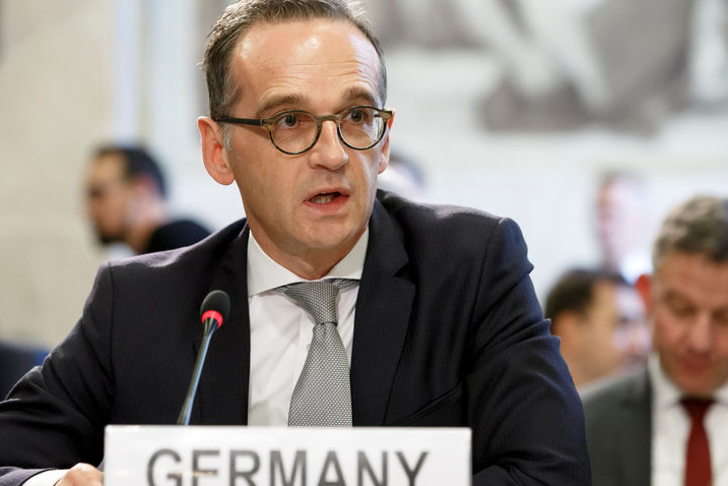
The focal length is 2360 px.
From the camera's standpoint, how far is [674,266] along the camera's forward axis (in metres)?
6.71

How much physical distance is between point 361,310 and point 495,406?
0.40m

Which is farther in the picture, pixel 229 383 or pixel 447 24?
pixel 447 24

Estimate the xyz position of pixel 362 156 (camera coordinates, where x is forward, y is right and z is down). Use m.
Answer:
(4.34, 0.00, -0.16)

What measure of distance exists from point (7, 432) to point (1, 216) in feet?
30.1

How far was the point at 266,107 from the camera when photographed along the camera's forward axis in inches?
172

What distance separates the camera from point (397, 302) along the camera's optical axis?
14.6ft

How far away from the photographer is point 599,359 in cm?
903

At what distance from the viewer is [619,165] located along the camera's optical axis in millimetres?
13501

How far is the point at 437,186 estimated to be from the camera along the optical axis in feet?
44.8

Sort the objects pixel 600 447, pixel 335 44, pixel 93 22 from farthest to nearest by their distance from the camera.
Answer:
pixel 93 22 → pixel 600 447 → pixel 335 44

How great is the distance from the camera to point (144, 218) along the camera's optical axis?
11290 mm

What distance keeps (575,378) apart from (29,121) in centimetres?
538

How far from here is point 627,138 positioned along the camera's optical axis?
1349cm

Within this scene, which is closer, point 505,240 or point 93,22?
point 505,240

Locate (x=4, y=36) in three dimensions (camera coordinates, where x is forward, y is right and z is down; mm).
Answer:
(13546, -2062, -1186)

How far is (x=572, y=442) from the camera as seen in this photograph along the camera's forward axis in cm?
404

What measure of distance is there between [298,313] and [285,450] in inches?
57.8

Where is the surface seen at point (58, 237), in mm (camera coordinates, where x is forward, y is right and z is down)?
(13504, -1748, -32)

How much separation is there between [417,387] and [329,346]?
0.67 ft

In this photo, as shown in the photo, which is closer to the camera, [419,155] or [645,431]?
[645,431]

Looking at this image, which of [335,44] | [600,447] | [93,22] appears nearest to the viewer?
[335,44]

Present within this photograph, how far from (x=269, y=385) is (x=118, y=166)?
22.8 ft
